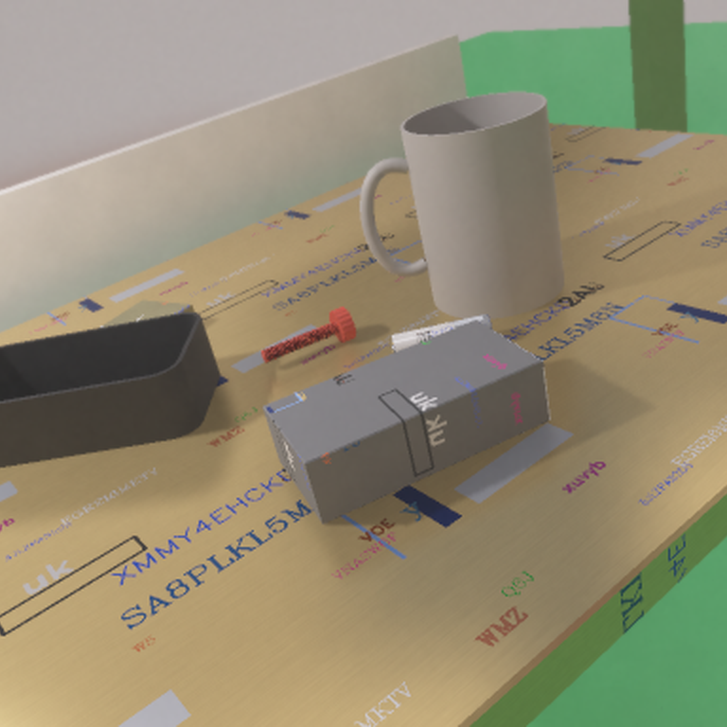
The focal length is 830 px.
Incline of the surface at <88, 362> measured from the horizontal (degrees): 90
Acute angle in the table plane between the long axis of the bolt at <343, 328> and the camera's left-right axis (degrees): 26
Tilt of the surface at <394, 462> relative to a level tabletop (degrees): 90
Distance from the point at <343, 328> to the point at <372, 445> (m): 0.180
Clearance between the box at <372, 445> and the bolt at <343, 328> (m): 0.102
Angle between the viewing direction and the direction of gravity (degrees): 62
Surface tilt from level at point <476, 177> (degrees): 90
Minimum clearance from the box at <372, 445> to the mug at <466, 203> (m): 0.074
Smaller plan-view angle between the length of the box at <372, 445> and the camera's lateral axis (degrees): 24
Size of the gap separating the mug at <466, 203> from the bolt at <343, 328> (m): 0.042
